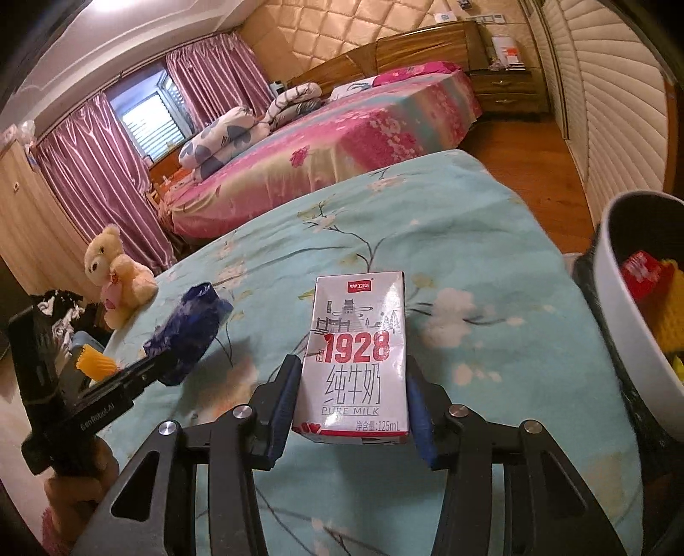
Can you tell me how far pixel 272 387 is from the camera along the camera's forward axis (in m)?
0.088

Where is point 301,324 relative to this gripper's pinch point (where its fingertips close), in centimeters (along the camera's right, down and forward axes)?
(-3.8, -1.5, 7.5)

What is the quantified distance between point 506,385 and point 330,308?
9.5cm

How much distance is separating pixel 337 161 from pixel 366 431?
2.123 ft

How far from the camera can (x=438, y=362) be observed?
5.38 inches

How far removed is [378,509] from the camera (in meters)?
0.096

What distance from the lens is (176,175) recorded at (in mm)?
1881

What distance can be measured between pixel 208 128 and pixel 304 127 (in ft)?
2.843

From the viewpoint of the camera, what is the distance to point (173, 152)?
1.854m

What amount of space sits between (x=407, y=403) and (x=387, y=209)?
0.689 ft

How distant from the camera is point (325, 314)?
0.120m

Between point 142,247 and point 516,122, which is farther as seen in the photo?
point 142,247

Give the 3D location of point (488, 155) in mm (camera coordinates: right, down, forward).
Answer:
(762, -773, 1153)

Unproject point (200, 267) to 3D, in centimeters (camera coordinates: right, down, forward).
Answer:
(-24.9, -5.0, 39.8)

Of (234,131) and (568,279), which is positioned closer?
(568,279)

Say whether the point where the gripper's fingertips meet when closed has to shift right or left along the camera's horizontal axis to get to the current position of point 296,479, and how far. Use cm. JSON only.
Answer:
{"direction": "left", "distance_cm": 3.0}

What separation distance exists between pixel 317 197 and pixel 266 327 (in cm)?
21.6

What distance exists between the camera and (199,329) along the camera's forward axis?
0.204 meters

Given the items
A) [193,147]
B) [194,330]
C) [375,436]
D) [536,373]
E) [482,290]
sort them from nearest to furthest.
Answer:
[375,436] → [536,373] → [482,290] → [194,330] → [193,147]

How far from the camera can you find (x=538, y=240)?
15.4cm

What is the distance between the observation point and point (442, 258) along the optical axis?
18.4 cm

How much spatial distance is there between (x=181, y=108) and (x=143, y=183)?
128.2 centimetres

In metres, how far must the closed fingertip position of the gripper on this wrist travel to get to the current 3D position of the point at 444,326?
0.062

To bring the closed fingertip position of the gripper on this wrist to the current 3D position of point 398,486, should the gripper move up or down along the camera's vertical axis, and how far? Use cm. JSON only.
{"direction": "down", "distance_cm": 5.2}

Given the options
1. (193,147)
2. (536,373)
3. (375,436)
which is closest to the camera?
(375,436)

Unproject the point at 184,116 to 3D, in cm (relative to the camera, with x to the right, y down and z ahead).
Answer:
(-193.5, -213.8, 215.6)

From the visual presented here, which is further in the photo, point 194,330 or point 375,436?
point 194,330
